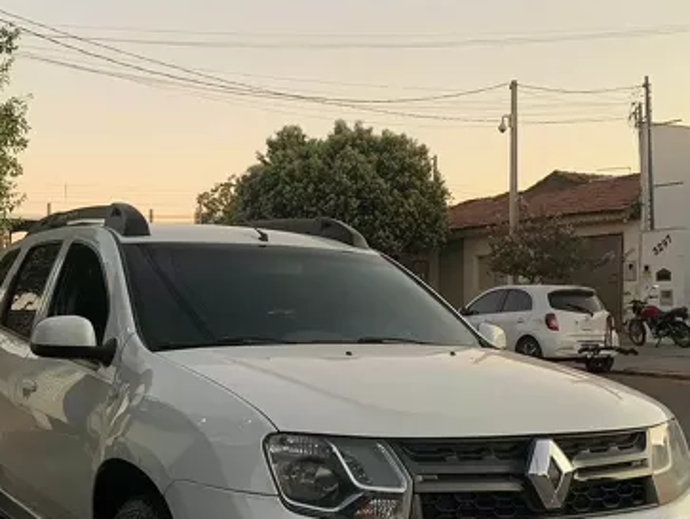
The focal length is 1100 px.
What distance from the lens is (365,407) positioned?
10.3ft

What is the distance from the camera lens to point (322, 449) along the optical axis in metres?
3.01

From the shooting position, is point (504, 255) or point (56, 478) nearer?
point (56, 478)

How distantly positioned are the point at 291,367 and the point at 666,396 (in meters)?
12.8

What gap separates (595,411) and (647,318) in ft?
70.7

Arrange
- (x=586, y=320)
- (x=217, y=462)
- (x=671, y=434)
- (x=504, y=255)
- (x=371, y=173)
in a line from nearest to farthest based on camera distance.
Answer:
1. (x=217, y=462)
2. (x=671, y=434)
3. (x=586, y=320)
4. (x=504, y=255)
5. (x=371, y=173)

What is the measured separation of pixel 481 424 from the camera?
10.2 ft

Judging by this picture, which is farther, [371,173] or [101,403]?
[371,173]

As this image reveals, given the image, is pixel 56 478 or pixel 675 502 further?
pixel 56 478

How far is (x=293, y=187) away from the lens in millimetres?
32493

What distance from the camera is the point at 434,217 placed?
109ft

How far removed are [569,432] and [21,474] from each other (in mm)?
2612

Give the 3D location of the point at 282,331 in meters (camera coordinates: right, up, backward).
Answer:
(-0.24, -0.28, -4.18)

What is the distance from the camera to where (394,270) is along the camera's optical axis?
200 inches

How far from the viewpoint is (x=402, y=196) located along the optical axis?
3278cm

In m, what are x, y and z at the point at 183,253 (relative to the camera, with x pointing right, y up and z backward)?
(-0.66, 0.02, -4.48)

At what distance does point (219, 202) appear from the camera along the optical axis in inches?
2242

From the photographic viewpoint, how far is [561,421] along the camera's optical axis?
3.27 meters

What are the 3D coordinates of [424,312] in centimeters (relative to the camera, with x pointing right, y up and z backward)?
(35, -23, -475)

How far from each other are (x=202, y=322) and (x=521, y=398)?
129 cm

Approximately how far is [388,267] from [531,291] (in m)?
14.4

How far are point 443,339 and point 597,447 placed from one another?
1.33 meters

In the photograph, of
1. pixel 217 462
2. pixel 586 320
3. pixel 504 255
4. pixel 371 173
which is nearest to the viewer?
pixel 217 462
